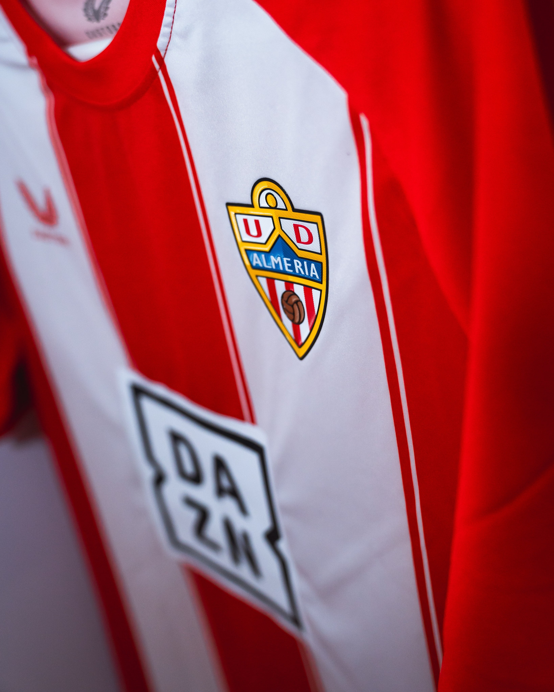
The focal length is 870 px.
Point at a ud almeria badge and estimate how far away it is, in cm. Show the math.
Position in the image: (284, 261)
Opposite edges: (259, 181), (311, 345)
Apparent span = √((311 − 259)² + (345 − 181)²) = 172 px
Real span ≈ 6.7 cm
Distance = focal length × real span / apparent span = 870 × 6.7 / 172 = 33.9 cm
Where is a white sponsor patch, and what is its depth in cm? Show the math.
Position in the image: (212, 492)
Opposite edges: (127, 369), (299, 627)
Apparent span = √((299 − 127)² + (627 − 369)²) = 310 px
Real span ≈ 16.6 cm
Distance = focal length × real span / apparent span = 870 × 16.6 / 310 = 46.6 cm
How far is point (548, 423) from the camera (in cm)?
26.8
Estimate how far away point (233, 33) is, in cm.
31.7
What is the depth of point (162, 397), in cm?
46.5
